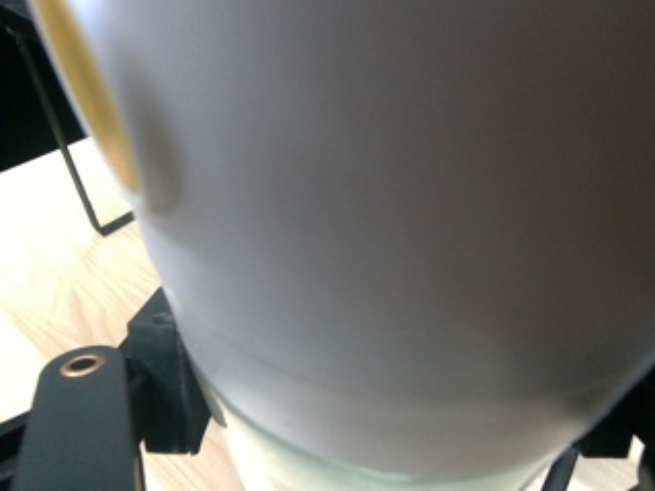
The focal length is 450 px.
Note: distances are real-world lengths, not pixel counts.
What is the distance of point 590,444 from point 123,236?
47.9 cm

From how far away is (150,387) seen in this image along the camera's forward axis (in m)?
0.074

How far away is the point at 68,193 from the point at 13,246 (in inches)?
3.67

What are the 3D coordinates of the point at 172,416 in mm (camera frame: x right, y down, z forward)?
(-26, 29, 75)

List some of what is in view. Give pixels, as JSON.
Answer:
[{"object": "bottle", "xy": [426, 203]}]

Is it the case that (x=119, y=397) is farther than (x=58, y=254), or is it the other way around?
(x=58, y=254)

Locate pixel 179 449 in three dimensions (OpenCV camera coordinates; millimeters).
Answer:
(-25, 35, 76)

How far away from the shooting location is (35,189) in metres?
0.526

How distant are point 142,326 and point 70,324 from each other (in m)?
0.375

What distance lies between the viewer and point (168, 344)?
0.251 feet

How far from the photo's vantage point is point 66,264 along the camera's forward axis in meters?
0.443

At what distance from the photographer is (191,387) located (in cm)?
7.7

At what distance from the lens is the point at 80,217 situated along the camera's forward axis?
0.493m

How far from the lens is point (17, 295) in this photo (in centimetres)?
41.2

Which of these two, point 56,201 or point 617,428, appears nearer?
point 617,428

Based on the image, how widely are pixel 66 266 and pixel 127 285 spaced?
0.070 m

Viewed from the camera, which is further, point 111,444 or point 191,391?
point 191,391

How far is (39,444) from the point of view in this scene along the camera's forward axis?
0.056 metres
